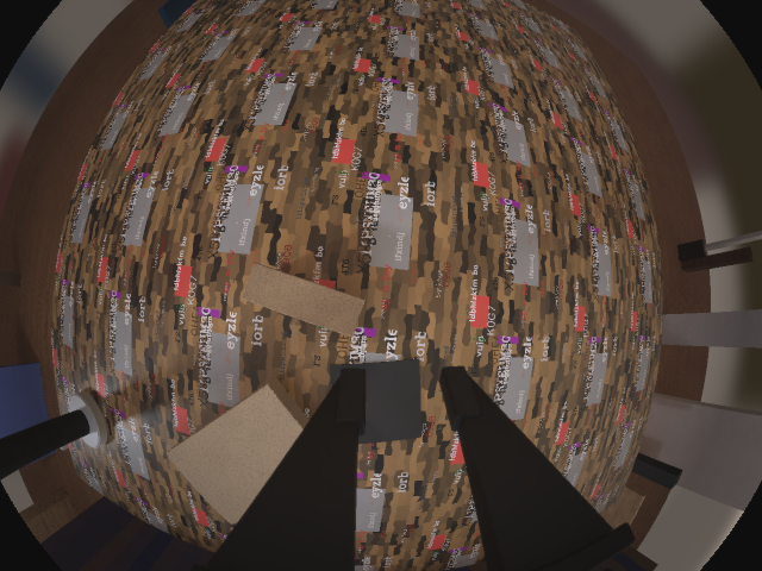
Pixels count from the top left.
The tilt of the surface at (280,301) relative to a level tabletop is 0 degrees.
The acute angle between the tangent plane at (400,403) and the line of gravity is 90 degrees.
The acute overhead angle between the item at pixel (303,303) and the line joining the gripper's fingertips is 18 degrees.
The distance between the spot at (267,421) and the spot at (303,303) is 123 mm.
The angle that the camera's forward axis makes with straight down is 8 degrees.
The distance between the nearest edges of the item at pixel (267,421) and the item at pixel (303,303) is 69 mm.
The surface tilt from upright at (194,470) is 90 degrees.
